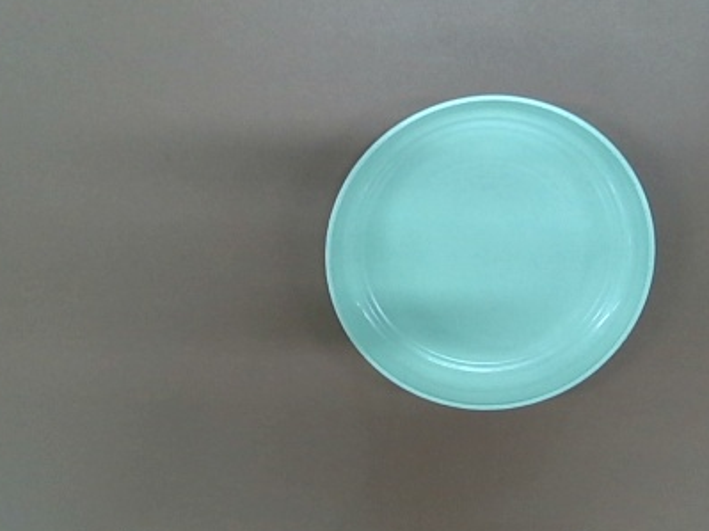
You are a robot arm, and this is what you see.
- How far does the camera sit from point (432, 292)? Tell me briefly.
- The range from the camera to point (432, 292) is 0.441 meters.
- distance from point (43, 515) to point (432, 292)? Tell me briefly.
- Between point (43, 515) and point (432, 292), the distance is 0.347 meters.
- point (622, 57) vs point (43, 515), which is further away
Tell me briefly.
- Of point (622, 57) and point (43, 515), the more distant from the viewpoint is point (43, 515).
